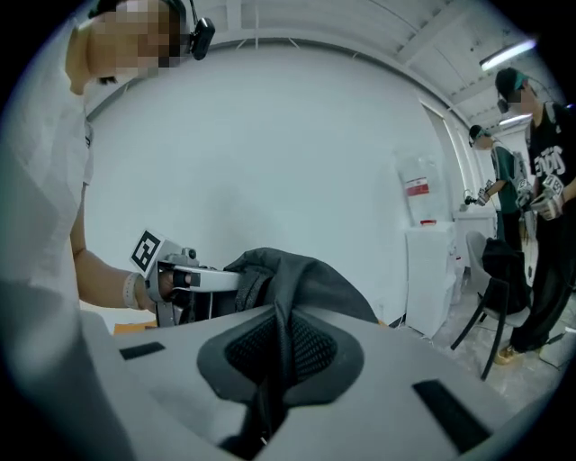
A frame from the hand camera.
What's the camera depth reading for the spot at pixel (355, 196)?
(a) 197mm
(b) 744mm
(c) 101mm
(d) 382mm

b

What's the distance between the spot at pixel (359, 243) and the spot at pixel (225, 221)?
(a) 3347mm
(b) 754mm
(c) 1588mm

b

Let me know the depth of the spot at pixel (373, 208).
(a) 357mm
(b) 166mm
(c) 765mm
(d) 77mm

c

Need the closer of the spot at pixel (225, 221) and the spot at pixel (376, 189) to the camera.
(a) the spot at pixel (376, 189)
(b) the spot at pixel (225, 221)

b

So how far away from us is the spot at pixel (277, 112) in this picture?
(a) 340mm
(b) 664mm

b

Let me check the distance from the spot at pixel (355, 196) to the spot at pixel (277, 112).
(a) 139mm
(b) 238mm
(c) 701mm
(d) 409mm

c

How distant is the spot at pixel (376, 189) from the spot at pixel (318, 177)?
(a) 90mm
(b) 412mm
(c) 192mm
(d) 42mm

b

For this image, determine the depth of the spot at pixel (318, 177).
(a) 398mm
(b) 707mm

b

